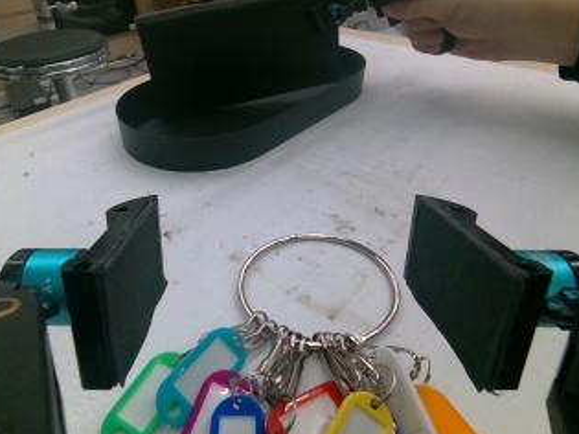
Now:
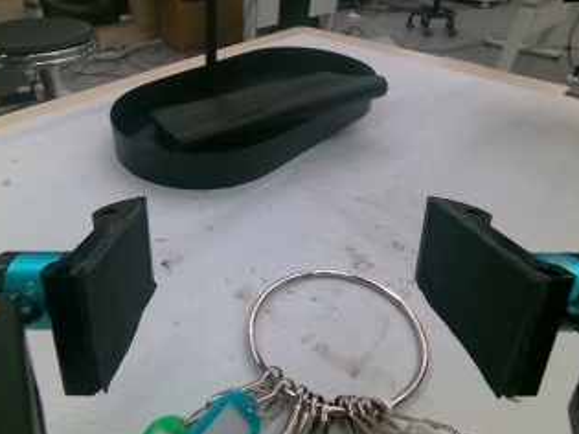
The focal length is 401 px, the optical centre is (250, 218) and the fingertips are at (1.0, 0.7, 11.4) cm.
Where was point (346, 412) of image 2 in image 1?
[322, 346]
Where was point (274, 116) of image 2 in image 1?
[266, 102]
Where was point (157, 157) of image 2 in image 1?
[159, 145]
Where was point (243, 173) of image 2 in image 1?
[238, 156]
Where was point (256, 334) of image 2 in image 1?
[245, 288]
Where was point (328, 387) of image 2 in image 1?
[307, 327]
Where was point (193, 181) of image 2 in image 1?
[193, 164]
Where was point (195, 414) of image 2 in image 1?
[189, 349]
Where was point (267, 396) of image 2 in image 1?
[252, 334]
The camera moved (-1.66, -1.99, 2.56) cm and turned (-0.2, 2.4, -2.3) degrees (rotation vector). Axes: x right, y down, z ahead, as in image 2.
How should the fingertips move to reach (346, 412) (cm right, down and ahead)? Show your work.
Match in image 1: (322, 346)
Lens distortion: small
Without the rotation = (322, 346) rotated by (0.2, -2.4, 2.3) degrees = (300, 346)
Shift in y = 346 - 412 = -66 px
Pixels from centre = 346 - 218 = 128 px
Depth = (focal length * move down - pixels from centre * move ahead) / shift = (401 * (-1.99) - 128 * 2.56) / (-66) = (-797.99 - 327.68) / (-66) = -1125.67 / (-66) = 17.1 cm
Right of the camera = (x - centre x) * depth / focal length = (346 - 250) * 17.1 / 401 = 4.1 cm
Down from the camera = (y - centre y) * depth / focal length = (412 - 218) * 17.1 / 401 = 8.3 cm
From the fingertips = (right, down, depth) - fingertips = (4.1, 8.3, 17.1) - (1.0, 0.7, 11.4) = (3.1, 7.6, 5.7) cm
Would closing now pinch that exact spot? no
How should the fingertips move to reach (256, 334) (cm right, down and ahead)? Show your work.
Match in image 1: (245, 288)
Lens distortion: small
Without the rotation = (245, 288) rotated by (0.2, -2.4, 2.3) degrees = (225, 286)
Shift in y = 286 - 334 = -48 px
Pixels from centre = 286 - 218 = 68 px
Depth = (focal length * move down - pixels from centre * move ahead) / shift = (401 * (-1.99) - 68 * 2.56) / (-48) = (-797.99 - 174.08) / (-48) = -972.07 / (-48) = 20.3 cm
Right of the camera = (x - centre x) * depth / focal length = (256 - 250) * 20.3 / 401 = 0.3 cm
Down from the camera = (y - centre y) * depth / focal length = (334 - 218) * 20.3 / 401 = 5.9 cm
From the fingertips = (right, down, depth) - fingertips = (0.3, 5.9, 20.3) - (1.0, 0.7, 11.4) = (-0.7, 5.2, 8.9) cm
Would closing now pinch that exact spot? no
